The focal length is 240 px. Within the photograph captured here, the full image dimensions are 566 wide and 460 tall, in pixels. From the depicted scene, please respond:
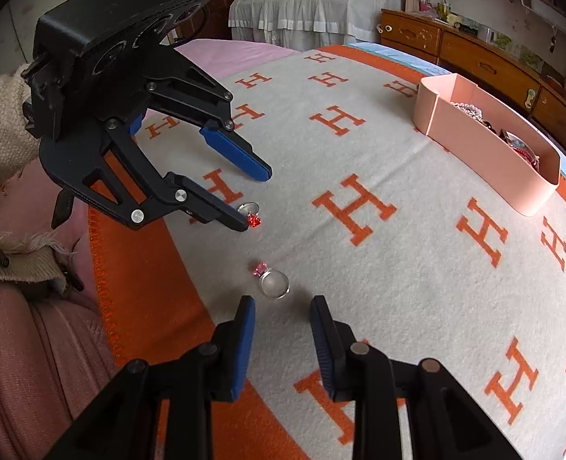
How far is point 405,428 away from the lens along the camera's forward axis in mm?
83

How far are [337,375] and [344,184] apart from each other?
137mm

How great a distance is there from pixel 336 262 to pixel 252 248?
0.174 feet

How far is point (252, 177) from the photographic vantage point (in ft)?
0.59

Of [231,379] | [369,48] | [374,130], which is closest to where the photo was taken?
[231,379]

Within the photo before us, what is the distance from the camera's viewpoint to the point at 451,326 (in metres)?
0.11

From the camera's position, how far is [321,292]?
0.13 m

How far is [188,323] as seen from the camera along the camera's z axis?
0.13 meters

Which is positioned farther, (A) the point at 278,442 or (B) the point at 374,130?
(B) the point at 374,130

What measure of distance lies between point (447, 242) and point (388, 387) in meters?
0.12

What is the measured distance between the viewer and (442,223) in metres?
0.15

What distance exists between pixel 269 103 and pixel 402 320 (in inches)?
10.33

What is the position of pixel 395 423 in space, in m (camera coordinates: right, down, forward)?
(0.029, 0.049, 0.042)

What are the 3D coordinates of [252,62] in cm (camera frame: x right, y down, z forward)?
(-11.0, -61.7, 73.0)

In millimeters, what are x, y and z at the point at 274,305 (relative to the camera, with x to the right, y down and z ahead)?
(-5, 42, 131)

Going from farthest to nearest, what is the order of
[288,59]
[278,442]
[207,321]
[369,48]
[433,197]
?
[369,48], [288,59], [433,197], [207,321], [278,442]

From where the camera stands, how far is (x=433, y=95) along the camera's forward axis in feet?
0.55

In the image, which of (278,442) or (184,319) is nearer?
(278,442)

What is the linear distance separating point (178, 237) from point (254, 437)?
0.460 feet

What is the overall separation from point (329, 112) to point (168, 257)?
0.21m

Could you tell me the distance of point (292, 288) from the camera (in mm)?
136

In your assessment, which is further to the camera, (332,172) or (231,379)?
(332,172)

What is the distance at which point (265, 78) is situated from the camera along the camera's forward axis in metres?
0.31
